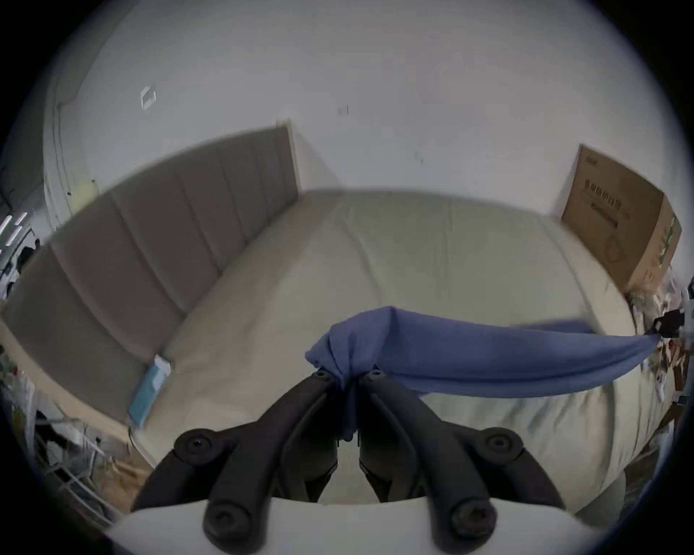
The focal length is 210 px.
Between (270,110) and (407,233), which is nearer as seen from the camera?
(407,233)

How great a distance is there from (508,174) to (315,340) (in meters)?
1.082

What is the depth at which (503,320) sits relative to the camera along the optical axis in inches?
12.94

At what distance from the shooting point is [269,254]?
0.547 m

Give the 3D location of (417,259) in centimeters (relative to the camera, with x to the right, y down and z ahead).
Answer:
(17.1, -4.7, 48.4)

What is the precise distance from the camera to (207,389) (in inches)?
10.23

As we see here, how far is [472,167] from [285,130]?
2.815ft

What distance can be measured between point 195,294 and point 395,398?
53.8 centimetres

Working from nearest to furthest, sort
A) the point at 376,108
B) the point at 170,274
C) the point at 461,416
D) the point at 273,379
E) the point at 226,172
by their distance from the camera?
the point at 461,416, the point at 273,379, the point at 170,274, the point at 226,172, the point at 376,108

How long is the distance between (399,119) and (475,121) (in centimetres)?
34.1

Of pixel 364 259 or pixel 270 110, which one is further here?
pixel 270 110

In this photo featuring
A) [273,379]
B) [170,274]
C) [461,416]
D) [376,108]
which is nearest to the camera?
[461,416]

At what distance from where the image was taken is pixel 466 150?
0.699 meters

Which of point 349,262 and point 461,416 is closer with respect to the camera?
point 461,416

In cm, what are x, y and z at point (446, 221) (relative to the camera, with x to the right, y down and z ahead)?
(33.7, -19.3, 63.1)

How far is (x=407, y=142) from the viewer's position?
0.747 meters

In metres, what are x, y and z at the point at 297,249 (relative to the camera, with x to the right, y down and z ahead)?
(-0.138, -0.080, 0.551)

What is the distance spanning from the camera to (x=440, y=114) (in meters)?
0.623

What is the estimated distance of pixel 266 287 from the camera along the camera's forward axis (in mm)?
443

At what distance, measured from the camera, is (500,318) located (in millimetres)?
333

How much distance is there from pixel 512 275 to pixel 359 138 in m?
0.801

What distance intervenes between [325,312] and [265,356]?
0.448 ft

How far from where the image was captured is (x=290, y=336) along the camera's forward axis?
1.130 feet
